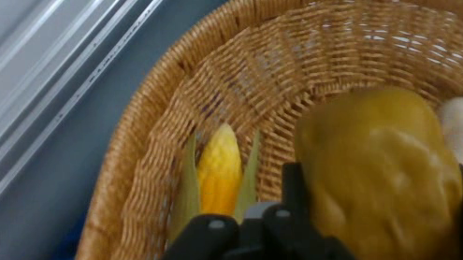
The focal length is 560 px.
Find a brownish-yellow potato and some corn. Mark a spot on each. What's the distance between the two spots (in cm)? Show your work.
Brownish-yellow potato: at (383, 179), depth ≈ 15.1 cm
Corn: at (221, 168), depth ≈ 33.7 cm
Gap in the image plane ≈ 6.7 cm
Depth gap = 33.7 − 15.1 = 18.6 cm
Straight-line distance = √(gap in the image plane² + depth gap²) = √(6.7² + 18.6²) = 19.8 cm
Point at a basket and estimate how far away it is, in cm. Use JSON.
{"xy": [289, 52], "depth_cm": 36.7}
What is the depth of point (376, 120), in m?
0.159
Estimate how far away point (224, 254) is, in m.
0.125
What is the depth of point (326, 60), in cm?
36.8
